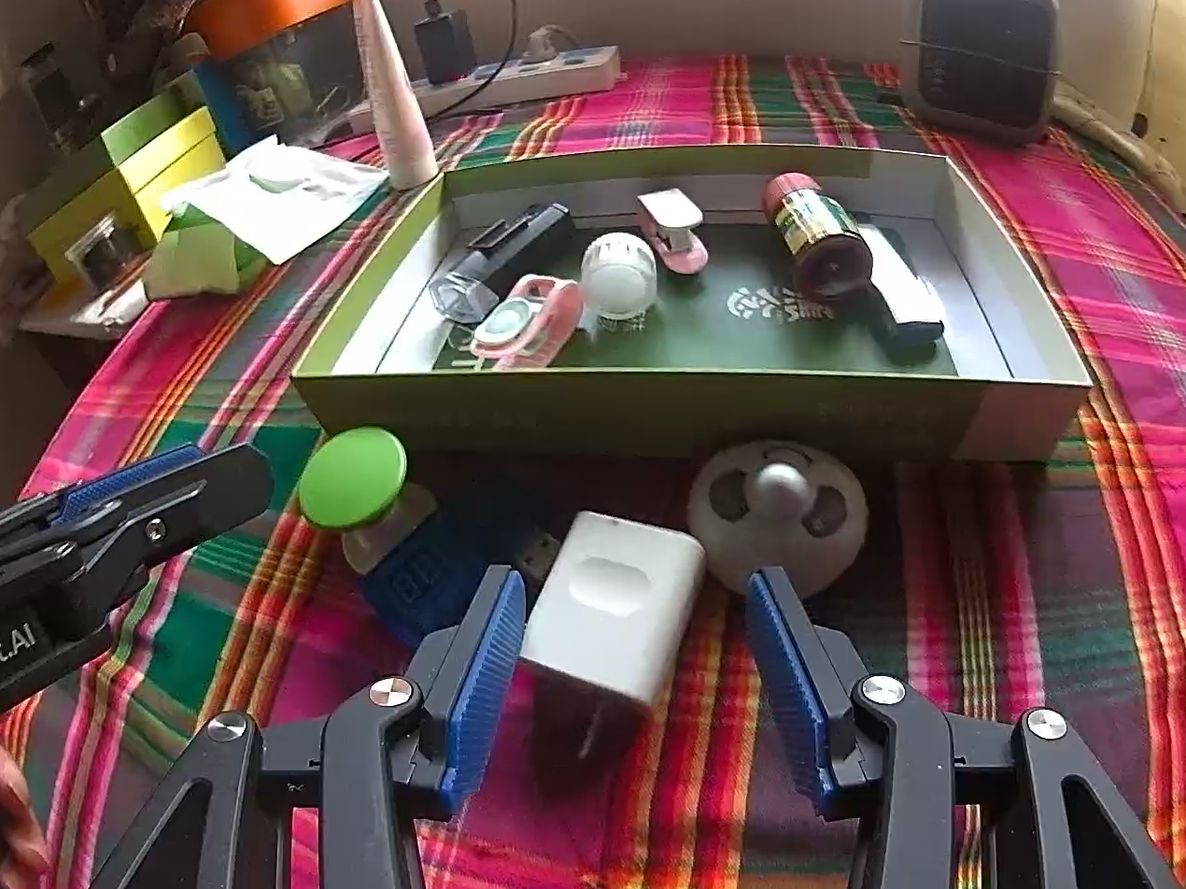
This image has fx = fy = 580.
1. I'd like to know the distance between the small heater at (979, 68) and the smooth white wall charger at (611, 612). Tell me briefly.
Roughly 0.408 metres in a straight line.
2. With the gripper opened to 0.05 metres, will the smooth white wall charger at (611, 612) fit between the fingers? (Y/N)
Y
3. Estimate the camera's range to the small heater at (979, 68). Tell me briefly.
0.278 metres from the camera.
